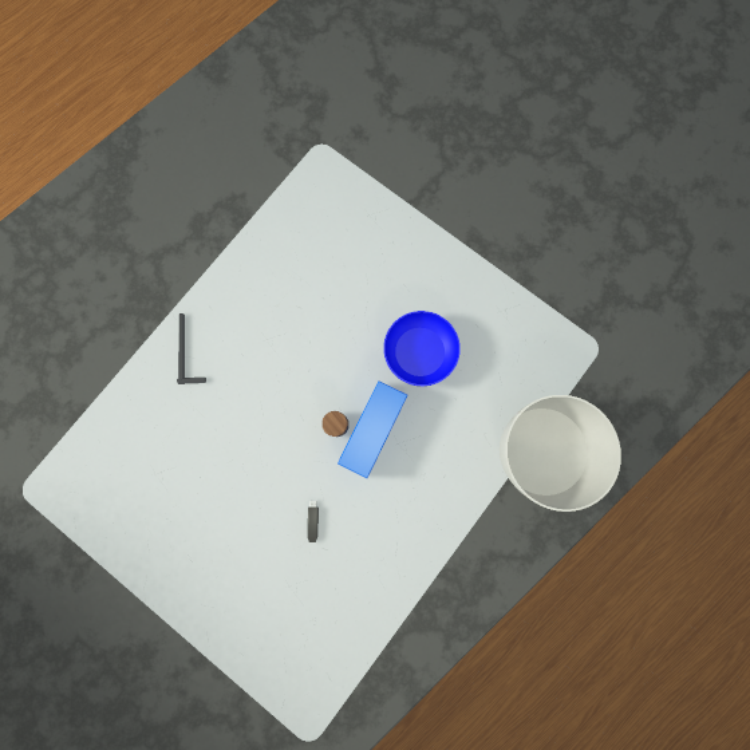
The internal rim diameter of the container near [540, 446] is 11.6 cm.
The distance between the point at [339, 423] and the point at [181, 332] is 22.4 cm.
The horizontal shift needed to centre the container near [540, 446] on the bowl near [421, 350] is 18.4 cm.
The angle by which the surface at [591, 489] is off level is 82°.
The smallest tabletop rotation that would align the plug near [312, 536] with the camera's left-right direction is 89°.
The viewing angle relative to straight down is 8°.
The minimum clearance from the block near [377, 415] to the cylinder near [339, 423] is 0.8 cm.
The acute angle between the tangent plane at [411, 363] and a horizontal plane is 0°.
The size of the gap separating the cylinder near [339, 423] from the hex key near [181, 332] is 15.0 cm.
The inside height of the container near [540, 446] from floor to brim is 5.9 cm.
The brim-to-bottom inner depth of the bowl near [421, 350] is 2.2 cm.
